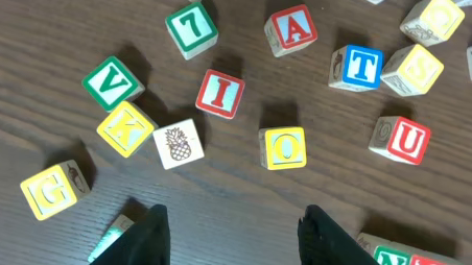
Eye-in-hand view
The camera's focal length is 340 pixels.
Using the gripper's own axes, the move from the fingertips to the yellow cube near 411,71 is 0.14 metres right, 0.02 metres down and 0.18 metres forward.
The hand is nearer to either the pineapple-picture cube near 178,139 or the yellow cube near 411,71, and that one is the pineapple-picture cube.
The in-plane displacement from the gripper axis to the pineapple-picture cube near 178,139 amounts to 0.04 metres left and 0.06 metres down.
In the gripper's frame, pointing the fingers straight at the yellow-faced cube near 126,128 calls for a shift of 0.07 metres left and 0.05 metres down.
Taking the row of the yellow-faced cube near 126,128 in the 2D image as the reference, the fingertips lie below it.
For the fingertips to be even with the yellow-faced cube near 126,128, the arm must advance 0.14 metres.
